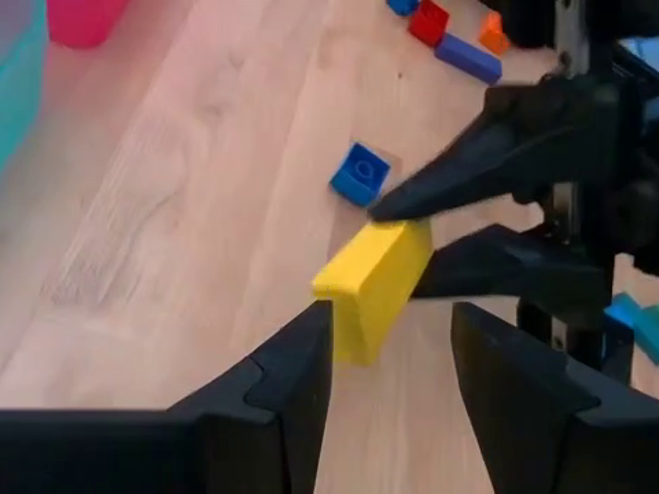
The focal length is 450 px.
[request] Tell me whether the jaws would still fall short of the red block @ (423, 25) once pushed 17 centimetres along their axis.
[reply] yes
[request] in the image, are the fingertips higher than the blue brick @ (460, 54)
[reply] no
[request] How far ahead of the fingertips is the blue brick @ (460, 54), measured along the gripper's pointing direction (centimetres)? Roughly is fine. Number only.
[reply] 38
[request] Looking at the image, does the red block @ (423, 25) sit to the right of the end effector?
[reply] yes
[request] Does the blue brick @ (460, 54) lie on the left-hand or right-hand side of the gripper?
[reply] right
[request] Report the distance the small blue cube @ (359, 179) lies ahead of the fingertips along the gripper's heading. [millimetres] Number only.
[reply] 214
